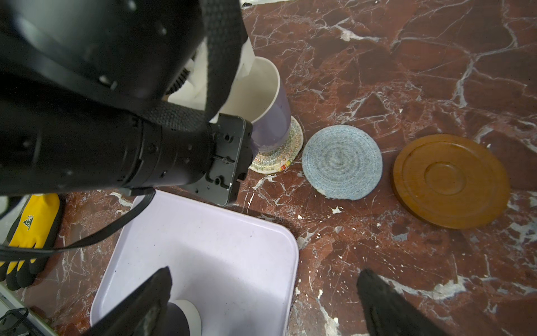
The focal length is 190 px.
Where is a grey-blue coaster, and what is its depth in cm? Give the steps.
Pixel: (342, 158)
Edge pixels: (339, 198), (344, 125)
Size in pixels = sqrt((344 - 339)**2 + (198 - 125)**2) = 73 px
True size ~ 10.4 cm
Depth = focal length * true size / size in pixels = 190 * 10.4 / 73 = 27.1 cm
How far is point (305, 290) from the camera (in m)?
0.241
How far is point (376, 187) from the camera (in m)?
0.254
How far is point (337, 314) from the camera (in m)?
0.225
